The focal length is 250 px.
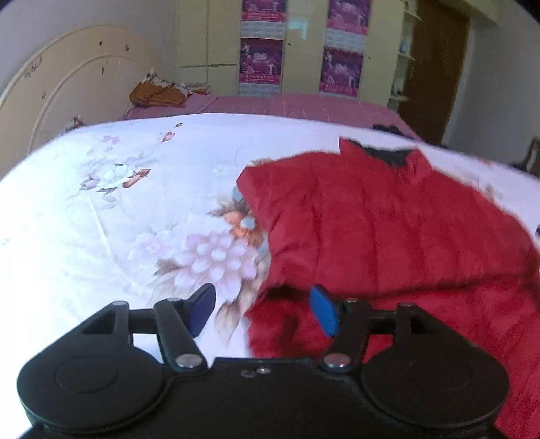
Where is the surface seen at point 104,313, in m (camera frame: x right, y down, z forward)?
(-0.062, 0.033, 0.079)

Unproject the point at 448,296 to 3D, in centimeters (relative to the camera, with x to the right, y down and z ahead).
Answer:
(17.5, 6.4, 18.7)

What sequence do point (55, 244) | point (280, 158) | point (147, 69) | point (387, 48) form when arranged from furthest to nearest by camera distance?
point (387, 48), point (147, 69), point (280, 158), point (55, 244)

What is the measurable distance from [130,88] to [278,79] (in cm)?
134.7

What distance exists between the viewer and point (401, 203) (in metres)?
0.270

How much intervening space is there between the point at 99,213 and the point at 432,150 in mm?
697

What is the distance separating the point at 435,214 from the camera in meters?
0.257

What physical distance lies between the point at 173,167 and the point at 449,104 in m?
3.547

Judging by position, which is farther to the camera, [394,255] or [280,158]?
[280,158]

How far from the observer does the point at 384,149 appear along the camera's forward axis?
16.44 inches

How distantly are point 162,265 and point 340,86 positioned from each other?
94.83 inches

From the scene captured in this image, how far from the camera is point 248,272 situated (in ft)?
0.723

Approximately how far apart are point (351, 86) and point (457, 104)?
1745 millimetres

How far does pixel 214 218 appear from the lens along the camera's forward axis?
27.1 centimetres

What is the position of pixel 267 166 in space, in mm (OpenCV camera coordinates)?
(3, -79, 312)

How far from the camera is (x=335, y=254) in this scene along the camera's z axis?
0.645ft

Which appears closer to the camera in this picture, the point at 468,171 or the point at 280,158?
the point at 280,158

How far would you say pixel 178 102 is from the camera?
4.643ft

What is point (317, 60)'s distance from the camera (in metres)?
1.871

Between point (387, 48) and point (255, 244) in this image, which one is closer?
point (255, 244)

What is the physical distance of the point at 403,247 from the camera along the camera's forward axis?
0.672 ft

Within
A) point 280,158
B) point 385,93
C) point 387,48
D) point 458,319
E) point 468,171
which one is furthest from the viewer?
point 385,93

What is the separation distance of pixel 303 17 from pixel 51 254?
239.2cm
